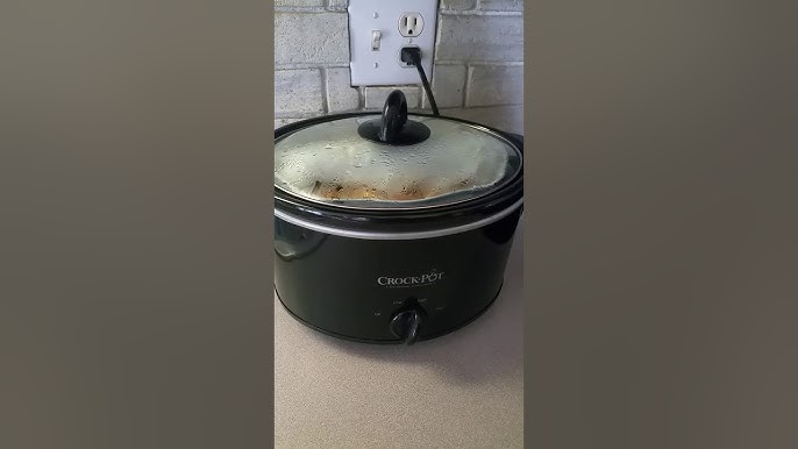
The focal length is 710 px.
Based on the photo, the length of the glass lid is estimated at 0.34 meters.
